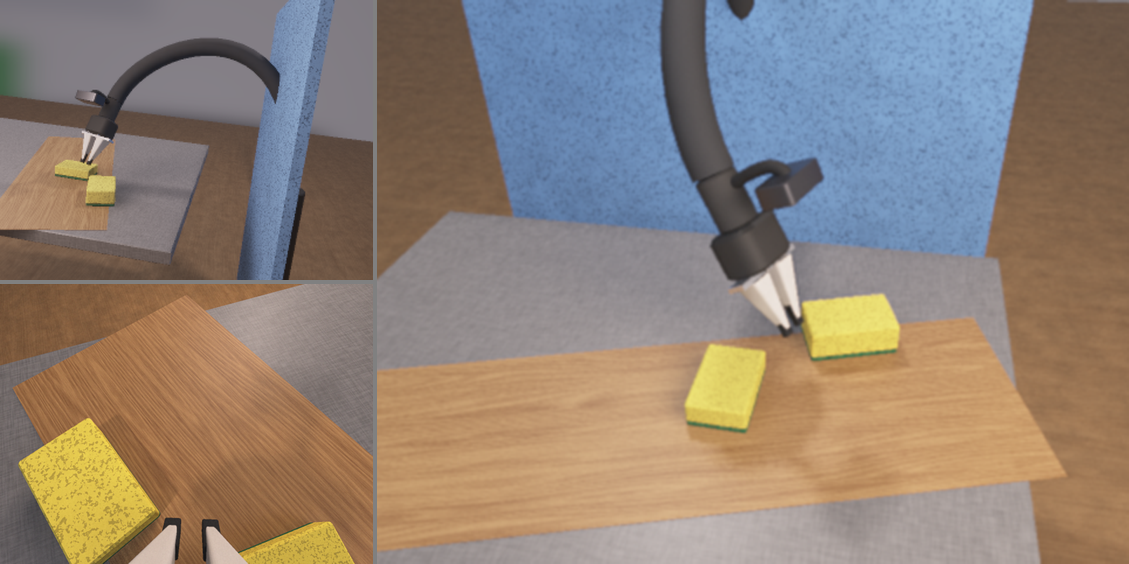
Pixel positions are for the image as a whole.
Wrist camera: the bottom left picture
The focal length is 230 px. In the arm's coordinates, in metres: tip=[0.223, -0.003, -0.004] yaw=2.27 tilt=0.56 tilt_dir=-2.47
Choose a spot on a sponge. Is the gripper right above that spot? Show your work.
Sponge: at (87, 494)
Spot straight below the gripper: (190, 526)
Error right in the image ≈ -0.076 m
Error up in the image ≈ 0.018 m
Image right, in the arm's axes = (cos(yaw), sin(yaw)) = (cos(2.27), sin(2.27)) = (-0.644, 0.765)
Image up, in the arm's axes = (-sin(yaw), cos(yaw)) = (-0.765, -0.644)
Move = error right × image right + error up × image up = -0.076 × (-0.644, 0.765) + 0.018 × (-0.765, -0.644) = (0.035, -0.070) m
Goal = tip + move = (0.223, -0.003) + (0.035, -0.070) = (0.258, -0.073) m
Length of the move = √(0.035² + (-0.070)²) = 0.078 m
Lined up (within 0.02 m)? 0.078 ≥ 0.02, so no
